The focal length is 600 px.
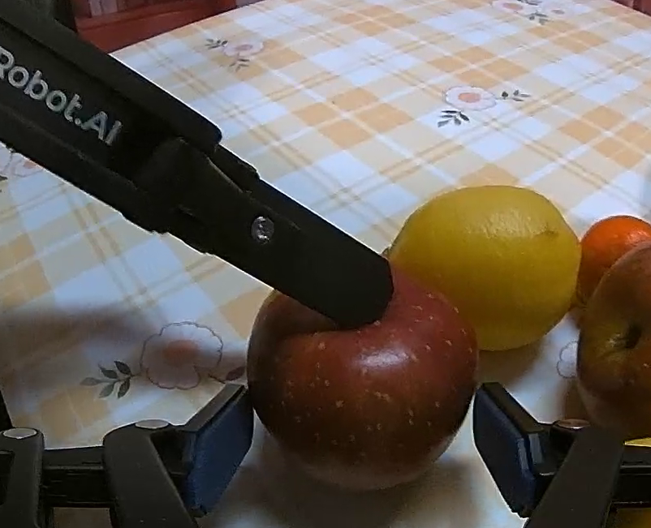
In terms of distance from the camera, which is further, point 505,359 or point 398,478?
point 505,359

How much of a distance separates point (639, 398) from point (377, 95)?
10.02 inches

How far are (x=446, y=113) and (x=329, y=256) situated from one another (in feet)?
0.781

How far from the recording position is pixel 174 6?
0.677m

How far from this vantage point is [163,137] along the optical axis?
3.58 inches

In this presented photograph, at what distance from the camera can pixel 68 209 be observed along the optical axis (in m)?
0.288

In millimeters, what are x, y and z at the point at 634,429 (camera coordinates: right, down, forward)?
(82, 45, 143)

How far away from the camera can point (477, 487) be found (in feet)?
0.564

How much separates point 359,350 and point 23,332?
173mm

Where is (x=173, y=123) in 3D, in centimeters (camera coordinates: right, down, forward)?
(-2.3, -2.1, 8.8)

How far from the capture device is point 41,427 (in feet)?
0.645

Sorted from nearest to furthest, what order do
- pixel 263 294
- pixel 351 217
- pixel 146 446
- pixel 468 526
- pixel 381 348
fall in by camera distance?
pixel 146 446 < pixel 381 348 < pixel 468 526 < pixel 263 294 < pixel 351 217

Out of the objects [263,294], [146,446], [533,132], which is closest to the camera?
[146,446]

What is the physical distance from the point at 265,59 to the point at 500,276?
276 millimetres

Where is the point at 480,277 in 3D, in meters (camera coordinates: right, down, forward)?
(0.046, 0.004, 0.178)

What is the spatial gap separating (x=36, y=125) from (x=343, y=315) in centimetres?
6.9

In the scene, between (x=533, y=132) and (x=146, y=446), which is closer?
(x=146, y=446)

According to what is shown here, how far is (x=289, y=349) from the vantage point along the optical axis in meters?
0.127

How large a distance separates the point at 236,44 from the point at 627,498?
40.6cm

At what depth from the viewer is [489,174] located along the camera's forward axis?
287 millimetres

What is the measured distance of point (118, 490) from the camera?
7.6cm

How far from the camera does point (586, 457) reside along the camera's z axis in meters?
0.083

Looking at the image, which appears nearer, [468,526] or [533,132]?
[468,526]
